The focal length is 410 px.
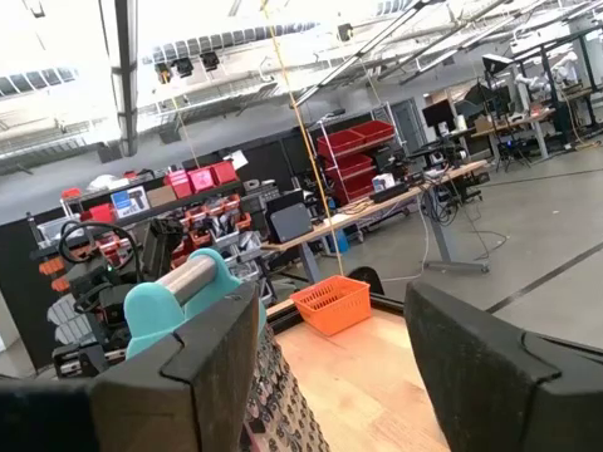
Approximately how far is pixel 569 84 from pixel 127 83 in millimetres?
5342

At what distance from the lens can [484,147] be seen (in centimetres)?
571.6

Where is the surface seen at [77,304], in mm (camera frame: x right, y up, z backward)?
(-319, -112, -569)

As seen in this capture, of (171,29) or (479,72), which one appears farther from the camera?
(479,72)

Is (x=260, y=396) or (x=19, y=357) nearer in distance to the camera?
(x=260, y=396)

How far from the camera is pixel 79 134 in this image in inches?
176.61

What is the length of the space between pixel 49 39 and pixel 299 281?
2.94 m

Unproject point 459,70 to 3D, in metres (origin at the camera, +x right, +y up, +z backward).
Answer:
(2.115, 2.085, -5.501)

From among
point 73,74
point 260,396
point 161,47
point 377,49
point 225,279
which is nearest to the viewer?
point 260,396

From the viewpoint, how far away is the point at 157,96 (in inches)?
178.23

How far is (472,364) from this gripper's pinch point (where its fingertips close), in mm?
42

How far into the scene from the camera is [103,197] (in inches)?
100.00

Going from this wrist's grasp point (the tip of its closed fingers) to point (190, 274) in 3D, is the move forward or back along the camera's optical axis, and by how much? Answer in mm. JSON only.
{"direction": "forward", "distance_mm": 194}

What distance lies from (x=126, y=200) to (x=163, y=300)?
222.1cm

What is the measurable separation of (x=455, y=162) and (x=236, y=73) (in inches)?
113.66

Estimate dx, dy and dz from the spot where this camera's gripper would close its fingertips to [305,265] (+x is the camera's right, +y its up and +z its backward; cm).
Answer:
(2.0, -25.2, -268.5)

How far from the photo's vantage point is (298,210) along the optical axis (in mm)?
2514

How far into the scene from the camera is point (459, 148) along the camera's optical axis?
299.5 centimetres

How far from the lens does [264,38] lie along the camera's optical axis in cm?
426.1

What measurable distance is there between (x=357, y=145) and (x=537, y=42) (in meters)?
2.67

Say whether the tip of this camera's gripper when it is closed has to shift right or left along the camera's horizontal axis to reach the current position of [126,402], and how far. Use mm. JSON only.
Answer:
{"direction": "left", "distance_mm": 26}

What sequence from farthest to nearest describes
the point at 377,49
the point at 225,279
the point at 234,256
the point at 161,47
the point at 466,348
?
the point at 377,49, the point at 161,47, the point at 234,256, the point at 225,279, the point at 466,348

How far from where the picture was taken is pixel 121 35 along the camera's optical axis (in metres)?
2.98

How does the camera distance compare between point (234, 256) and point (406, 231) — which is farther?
point (406, 231)

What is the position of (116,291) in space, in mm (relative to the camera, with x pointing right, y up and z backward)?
(-257, -91, -555)

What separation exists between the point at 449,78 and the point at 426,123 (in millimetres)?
748

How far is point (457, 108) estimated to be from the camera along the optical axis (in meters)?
5.32
